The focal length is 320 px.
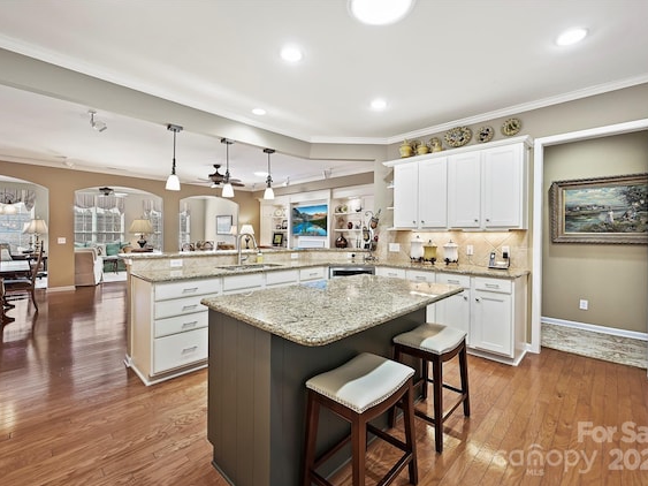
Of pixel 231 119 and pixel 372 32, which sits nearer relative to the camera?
pixel 372 32

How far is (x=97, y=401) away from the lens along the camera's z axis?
2.43 meters

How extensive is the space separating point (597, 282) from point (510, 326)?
204 centimetres

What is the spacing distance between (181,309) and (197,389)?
0.69 m

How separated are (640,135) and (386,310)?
436cm

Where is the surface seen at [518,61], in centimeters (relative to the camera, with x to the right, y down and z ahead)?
(159, -148, 258)

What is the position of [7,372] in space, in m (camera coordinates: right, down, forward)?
(-2.83, 1.16, 2.88)

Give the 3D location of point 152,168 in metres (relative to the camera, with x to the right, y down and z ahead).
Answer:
(-3.83, -1.66, 7.14)

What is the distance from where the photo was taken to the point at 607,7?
198 centimetres

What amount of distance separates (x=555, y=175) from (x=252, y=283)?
4236mm

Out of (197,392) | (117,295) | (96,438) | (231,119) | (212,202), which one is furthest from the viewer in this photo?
(212,202)

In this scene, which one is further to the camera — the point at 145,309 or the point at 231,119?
the point at 231,119

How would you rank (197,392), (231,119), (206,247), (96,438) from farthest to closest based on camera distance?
(206,247) → (231,119) → (197,392) → (96,438)

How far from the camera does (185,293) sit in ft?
9.29

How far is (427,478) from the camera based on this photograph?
166cm

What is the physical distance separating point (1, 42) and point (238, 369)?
2.95 meters

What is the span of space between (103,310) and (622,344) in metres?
7.18

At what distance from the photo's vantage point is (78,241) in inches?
406

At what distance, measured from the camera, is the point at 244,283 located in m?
3.26

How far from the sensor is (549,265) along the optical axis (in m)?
4.41

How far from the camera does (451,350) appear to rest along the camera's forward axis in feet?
6.26

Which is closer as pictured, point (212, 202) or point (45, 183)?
point (45, 183)

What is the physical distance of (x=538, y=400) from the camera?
7.95 ft
